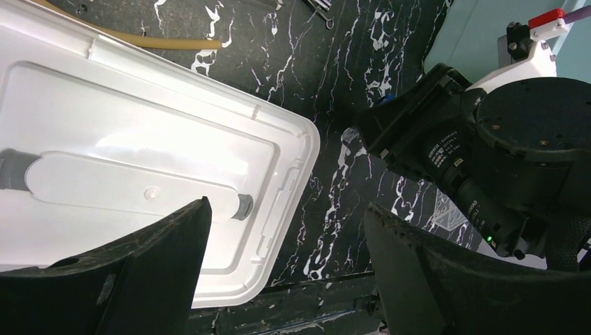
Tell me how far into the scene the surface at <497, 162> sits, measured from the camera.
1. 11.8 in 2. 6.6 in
2.
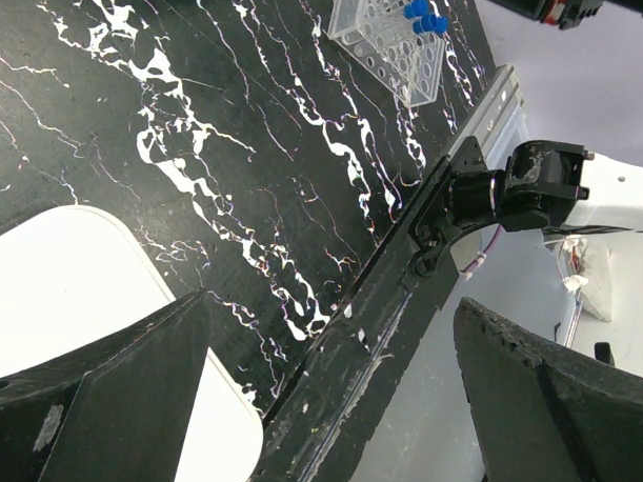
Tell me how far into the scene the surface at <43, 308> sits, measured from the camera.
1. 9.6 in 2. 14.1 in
1.
